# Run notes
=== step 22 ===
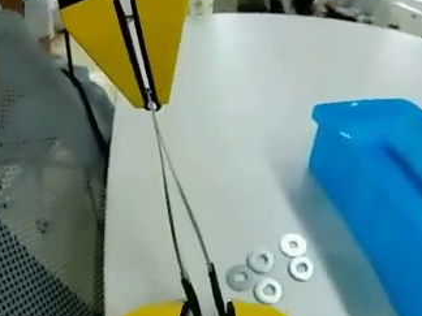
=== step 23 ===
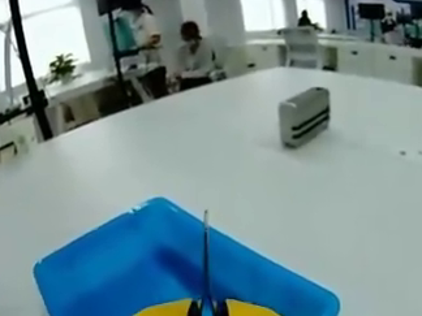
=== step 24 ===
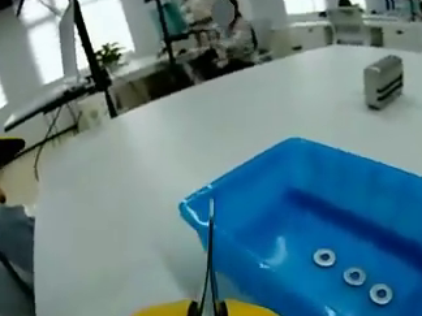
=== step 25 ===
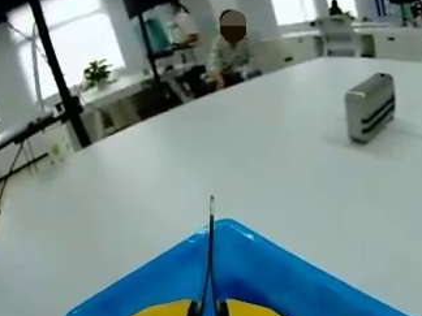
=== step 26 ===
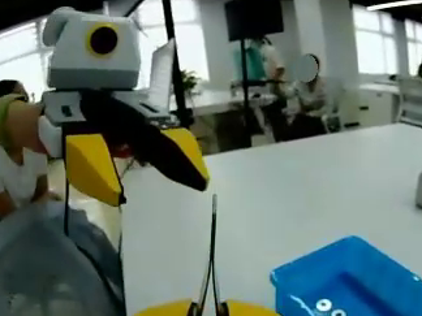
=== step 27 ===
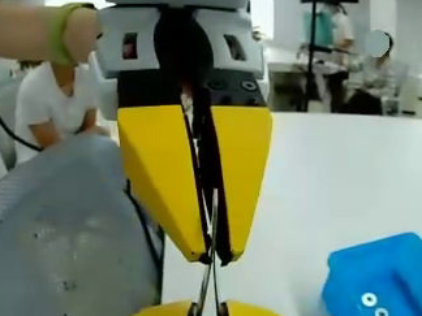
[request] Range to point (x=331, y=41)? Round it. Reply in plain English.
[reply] The camera is 63 inches from point (x=331, y=41).
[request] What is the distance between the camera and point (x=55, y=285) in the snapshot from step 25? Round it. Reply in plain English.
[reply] It's roughly 8 inches from the lens.
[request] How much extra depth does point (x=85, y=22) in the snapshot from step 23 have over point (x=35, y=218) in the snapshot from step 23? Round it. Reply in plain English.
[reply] About 132 inches further away.
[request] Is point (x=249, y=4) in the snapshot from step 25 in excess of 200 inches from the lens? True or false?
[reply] false
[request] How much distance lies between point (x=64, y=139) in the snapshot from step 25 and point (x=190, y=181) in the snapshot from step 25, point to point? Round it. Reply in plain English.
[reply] About 15 inches, straight-line.
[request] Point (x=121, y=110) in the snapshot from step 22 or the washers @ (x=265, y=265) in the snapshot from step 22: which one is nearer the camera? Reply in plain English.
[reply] The washers @ (x=265, y=265) in the snapshot from step 22 is closer.
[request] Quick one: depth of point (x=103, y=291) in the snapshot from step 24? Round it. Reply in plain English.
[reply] Close to 7 inches.
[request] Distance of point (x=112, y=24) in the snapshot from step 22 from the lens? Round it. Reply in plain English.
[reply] Around 3 inches.
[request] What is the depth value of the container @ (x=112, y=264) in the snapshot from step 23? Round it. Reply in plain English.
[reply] It's about 8 inches away.
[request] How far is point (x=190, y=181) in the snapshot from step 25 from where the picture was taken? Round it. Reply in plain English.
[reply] 13 inches.
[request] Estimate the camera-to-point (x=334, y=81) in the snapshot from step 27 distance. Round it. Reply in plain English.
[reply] Roughly 86 inches.
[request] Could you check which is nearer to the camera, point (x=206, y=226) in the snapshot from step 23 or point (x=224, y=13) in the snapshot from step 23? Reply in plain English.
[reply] The nearer one is point (x=206, y=226) in the snapshot from step 23.
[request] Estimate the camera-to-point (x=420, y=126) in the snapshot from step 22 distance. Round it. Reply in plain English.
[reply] Close to 7 inches.
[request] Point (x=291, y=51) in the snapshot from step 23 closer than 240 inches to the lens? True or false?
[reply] true
